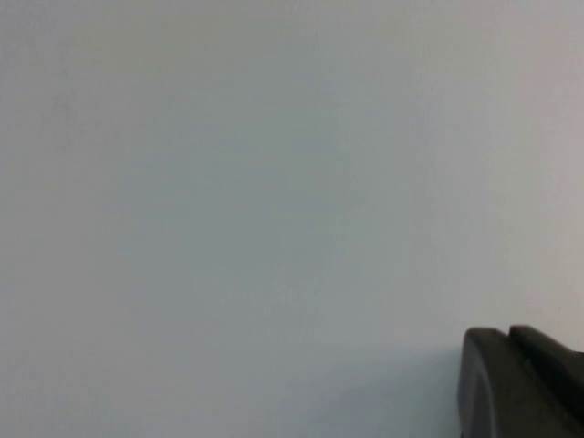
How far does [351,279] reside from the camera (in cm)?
13.9

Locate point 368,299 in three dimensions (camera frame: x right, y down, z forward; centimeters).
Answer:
(2.0, 1.8, 13.7)

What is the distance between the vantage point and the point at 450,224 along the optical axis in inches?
5.39

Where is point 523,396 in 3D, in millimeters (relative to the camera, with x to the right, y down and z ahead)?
(34, 25, 81)

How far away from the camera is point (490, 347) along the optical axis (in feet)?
0.323

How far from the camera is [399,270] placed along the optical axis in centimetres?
13.7

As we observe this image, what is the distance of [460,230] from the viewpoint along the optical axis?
13.6 cm

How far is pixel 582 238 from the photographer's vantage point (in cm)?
13.2

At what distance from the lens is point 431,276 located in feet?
0.444

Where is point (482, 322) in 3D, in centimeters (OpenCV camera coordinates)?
(4.6, 2.3, 13.2)

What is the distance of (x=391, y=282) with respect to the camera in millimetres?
137

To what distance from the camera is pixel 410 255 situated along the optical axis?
0.137 m
